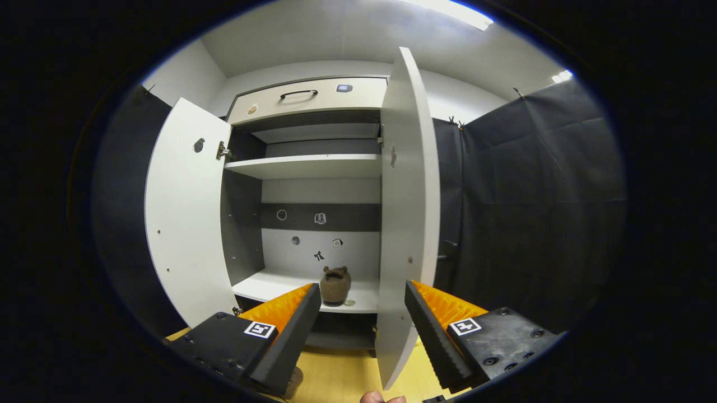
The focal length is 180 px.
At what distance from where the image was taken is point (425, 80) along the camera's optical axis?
1200mm

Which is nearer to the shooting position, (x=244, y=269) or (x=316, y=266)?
(x=244, y=269)

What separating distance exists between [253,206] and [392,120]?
62.6cm

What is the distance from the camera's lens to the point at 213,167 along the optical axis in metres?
0.376

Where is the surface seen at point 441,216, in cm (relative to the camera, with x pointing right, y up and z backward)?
(53.5, -8.2, -108.7)

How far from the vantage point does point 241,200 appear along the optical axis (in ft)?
1.820

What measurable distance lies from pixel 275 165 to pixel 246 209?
0.847ft

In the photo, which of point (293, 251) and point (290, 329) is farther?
point (293, 251)

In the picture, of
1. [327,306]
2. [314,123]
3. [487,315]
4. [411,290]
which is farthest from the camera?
[314,123]

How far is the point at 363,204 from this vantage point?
27.76 inches

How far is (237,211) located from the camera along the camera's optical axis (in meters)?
0.531

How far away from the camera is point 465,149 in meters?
1.111

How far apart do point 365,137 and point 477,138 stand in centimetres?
86.5

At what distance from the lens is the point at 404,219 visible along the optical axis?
0.228 metres

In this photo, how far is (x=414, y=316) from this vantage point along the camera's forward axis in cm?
10.2

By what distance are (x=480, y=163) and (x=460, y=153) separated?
0.227 m

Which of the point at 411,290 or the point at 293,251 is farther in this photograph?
the point at 293,251

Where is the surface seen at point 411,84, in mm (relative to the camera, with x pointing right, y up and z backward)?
(63, 164, -163)

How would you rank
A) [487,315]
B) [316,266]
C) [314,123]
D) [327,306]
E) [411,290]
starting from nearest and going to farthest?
[487,315], [411,290], [327,306], [314,123], [316,266]

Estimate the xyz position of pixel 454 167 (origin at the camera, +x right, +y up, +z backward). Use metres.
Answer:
(0.669, 0.309, -1.117)

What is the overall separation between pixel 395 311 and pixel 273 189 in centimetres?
68.9

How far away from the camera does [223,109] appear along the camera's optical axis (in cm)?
99.8

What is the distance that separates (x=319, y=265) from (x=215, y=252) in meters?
0.419
